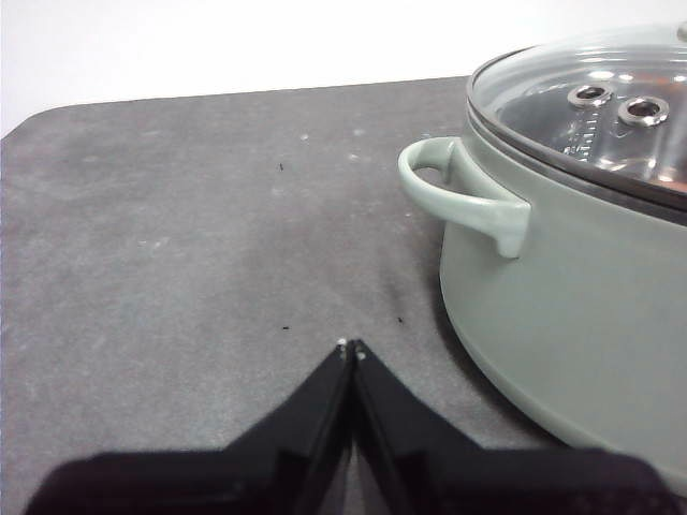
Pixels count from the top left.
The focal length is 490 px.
Which is further into the scene, the point at (479, 294) or the point at (412, 416)?
1: the point at (412, 416)
2: the point at (479, 294)
2: the point at (479, 294)

Compare the depth of the point at (335, 414) and the point at (544, 402). Which is farther?
1: the point at (544, 402)
2: the point at (335, 414)
1: the point at (544, 402)

is the point at (507, 395) closer than 20 inches to the camera
1: No
2: Yes
2: Yes

